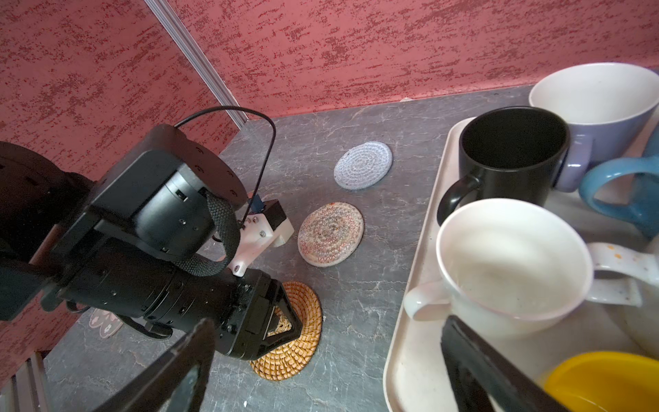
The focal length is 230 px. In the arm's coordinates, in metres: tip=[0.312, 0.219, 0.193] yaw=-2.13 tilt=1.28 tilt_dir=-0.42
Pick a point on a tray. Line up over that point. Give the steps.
Tray: at (415, 379)
Going straight down, the gripper lands at: (404, 393)
Offset right in the image ≈ 0.012 m
Offset up in the image ≈ 0.009 m
Image right, in the arm's axes = (cos(yaw), sin(yaw)) = (cos(-2.13), sin(-2.13)) = (-0.531, -0.848)
Image up, in the arm's axes = (-sin(yaw), cos(yaw)) = (0.848, -0.531)
Move = offset right * image right + offset up * image up = 0.012 * (-0.531, -0.848) + 0.009 * (0.848, -0.531) = (0.001, -0.015) m
Target = tip + move = (0.312, 0.219) + (0.001, -0.015) = (0.313, 0.204) m
Length of the move = sqrt(0.001^2 + (-0.015)^2) = 0.015 m
Lined up before moving (within 0.02 m)? 0.015 < 0.02, so yes
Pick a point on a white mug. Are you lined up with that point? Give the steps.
White mug: at (516, 262)
Going straight down, the gripper lands at: (404, 393)
Offset right in the image ≈ 0.123 m
Offset up in the image ≈ 0.076 m
Image right, in the arm's axes = (cos(yaw), sin(yaw)) = (cos(-2.13), sin(-2.13)) = (-0.531, -0.848)
Image up, in the arm's axes = (-sin(yaw), cos(yaw)) = (0.848, -0.531)
Move = offset right * image right + offset up * image up = 0.123 * (-0.531, -0.848) + 0.076 * (0.848, -0.531) = (-0.001, -0.145) m
Target = tip + move = (0.312, 0.219) + (-0.001, -0.145) = (0.311, 0.074) m
Length of the move = sqrt((-0.001)^2 + (-0.145)^2) = 0.145 m
Lined up (within 0.02 m)? 0.145 >= 0.02, so no
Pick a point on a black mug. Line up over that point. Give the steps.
Black mug: at (516, 140)
Going straight down, the gripper lands at: (404, 393)
Offset right in the image ≈ 0.172 m
Offset up in the image ≈ 0.176 m
Image right, in the arm's axes = (cos(yaw), sin(yaw)) = (cos(-2.13), sin(-2.13)) = (-0.531, -0.848)
Image up, in the arm's axes = (-sin(yaw), cos(yaw)) = (0.848, -0.531)
Move = offset right * image right + offset up * image up = 0.172 * (-0.531, -0.848) + 0.176 * (0.848, -0.531) = (0.058, -0.239) m
Target = tip + move = (0.312, 0.219) + (0.058, -0.239) = (0.370, -0.020) m
Length of the move = sqrt(0.058^2 + (-0.239)^2) = 0.246 m
Lined up before moving (within 0.02 m)? 0.246 >= 0.02, so no
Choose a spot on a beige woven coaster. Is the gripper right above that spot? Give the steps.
Beige woven coaster: at (280, 364)
Going straight down, the gripper lands at: (404, 393)
Offset right in the image ≈ -0.133 m
Offset up in the image ≈ 0.033 m
Image right, in the arm's axes = (cos(yaw), sin(yaw)) = (cos(-2.13), sin(-2.13)) = (-0.531, -0.848)
Image up, in the arm's axes = (-sin(yaw), cos(yaw)) = (0.848, -0.531)
Move = offset right * image right + offset up * image up = -0.133 * (-0.531, -0.848) + 0.033 * (0.848, -0.531) = (0.099, 0.095) m
Target = tip + move = (0.312, 0.219) + (0.099, 0.095) = (0.411, 0.314) m
Length of the move = sqrt(0.099^2 + 0.095^2) = 0.137 m
Lined up (within 0.02 m)? 0.137 >= 0.02, so no
